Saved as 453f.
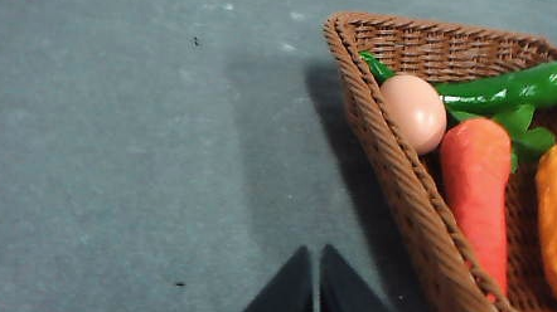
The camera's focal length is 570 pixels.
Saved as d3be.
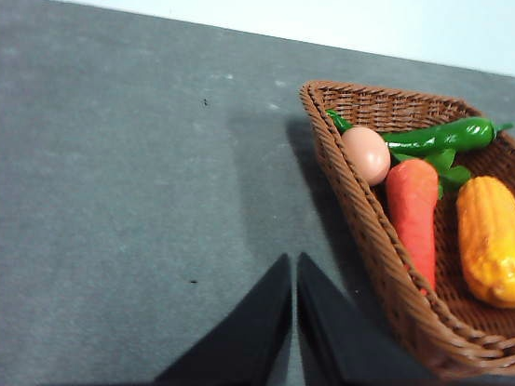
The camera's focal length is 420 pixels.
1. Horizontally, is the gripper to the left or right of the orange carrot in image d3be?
Left
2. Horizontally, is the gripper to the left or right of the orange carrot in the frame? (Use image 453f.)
Left
